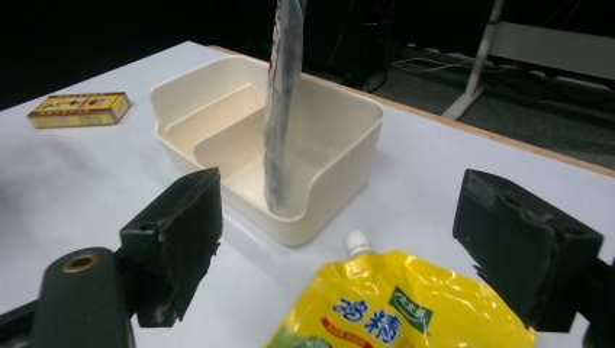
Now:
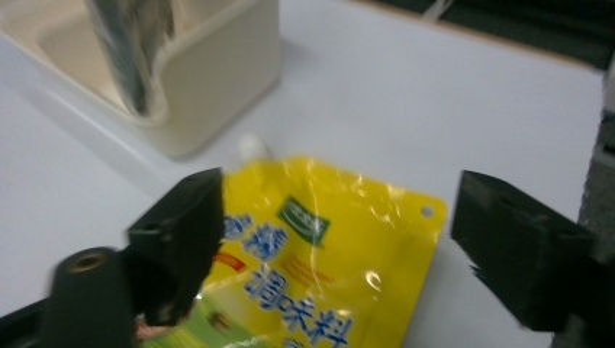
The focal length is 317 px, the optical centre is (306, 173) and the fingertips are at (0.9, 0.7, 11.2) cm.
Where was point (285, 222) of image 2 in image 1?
[397, 310]
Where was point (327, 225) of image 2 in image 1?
[430, 315]
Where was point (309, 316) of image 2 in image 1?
out of view
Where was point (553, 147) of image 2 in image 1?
out of view
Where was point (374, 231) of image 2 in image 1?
[473, 323]
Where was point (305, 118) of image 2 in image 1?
[392, 215]
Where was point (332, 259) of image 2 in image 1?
[440, 346]
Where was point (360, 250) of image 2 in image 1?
[462, 339]
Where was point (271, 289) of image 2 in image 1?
out of view
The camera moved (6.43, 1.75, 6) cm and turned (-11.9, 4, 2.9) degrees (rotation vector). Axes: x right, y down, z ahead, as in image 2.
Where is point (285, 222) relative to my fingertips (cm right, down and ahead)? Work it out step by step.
Same point in image 1: (397, 310)
Lens distortion: small
Without the rotation = (397, 310) rotated by (11.9, -4, -2.9) degrees = (373, 232)
Shift in x = 373 − 285 = 88 px
Pixels from centre = 373 − 306 = 67 px
Depth = (focal length × move right − pixels from centre × move ahead) ÷ shift = (317 × 6.43 − 67 × 6) ÷ 88 = (2038.31 − 402) ÷ 88 = 1636.31 ÷ 88 = 18.6 cm
Right of the camera = (x − centre x) × depth ÷ focal length = (285 − 306) × 18.6 ÷ 317 = -1.2 cm
Down from the camera = (y − centre y) × depth ÷ focal length = (222 − 173) × 18.6 ÷ 317 = 2.9 cm
From the fingertips = (right, down, depth) − fingertips = (-1.2, 2.9, 18.6) − (0.9, 0.7, 11.2) = (-2.1, 2.2, 7.4) cm
Is that point where the fingertips would close? no
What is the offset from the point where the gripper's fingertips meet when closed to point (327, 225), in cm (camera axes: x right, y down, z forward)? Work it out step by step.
Same point in image 1: (430, 315)
Lens distortion: small
Without the rotation = (430, 315) rotated by (11.9, -4, -2.9) degrees = (403, 234)
Shift in x = 403 − 327 = 76 px
Pixels from centre = 403 − 306 = 97 px
Depth = (focal length × move right − pixels from centre × move ahead) ÷ shift = (317 × 6.43 − 97 × 6) ÷ 76 = (2038.31 − 582) ÷ 76 = 1456.31 ÷ 76 = 19.2 cm
Right of the camera = (x − centre x) × depth ÷ focal length = (327 − 306) × 19.2 ÷ 317 = 1.3 cm
Down from the camera = (y − centre y) × depth ÷ focal length = (225 − 173) × 19.2 ÷ 317 = 3.1 cm
From the fingertips = (right, down, depth) − fingertips = (1.3, 3.1, 19.2) − (0.9, 0.7, 11.2) = (0.4, 2.4, 8.0) cm
Is that point where the fingertips would close? no
